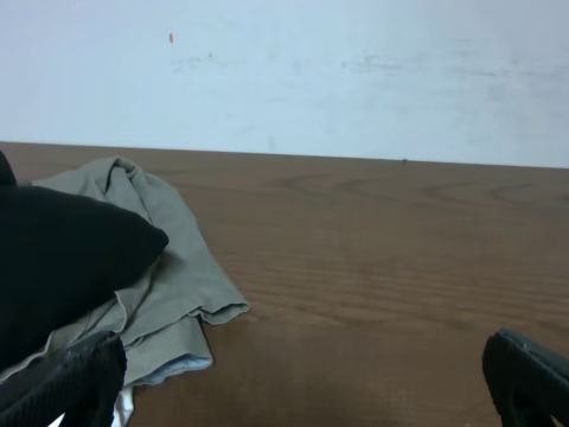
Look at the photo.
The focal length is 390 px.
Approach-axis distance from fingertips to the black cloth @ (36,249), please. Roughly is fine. approx. 15 cm
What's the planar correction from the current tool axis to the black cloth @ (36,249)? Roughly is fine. left by 19 cm, then down by 7 cm
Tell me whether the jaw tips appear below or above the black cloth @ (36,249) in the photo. below
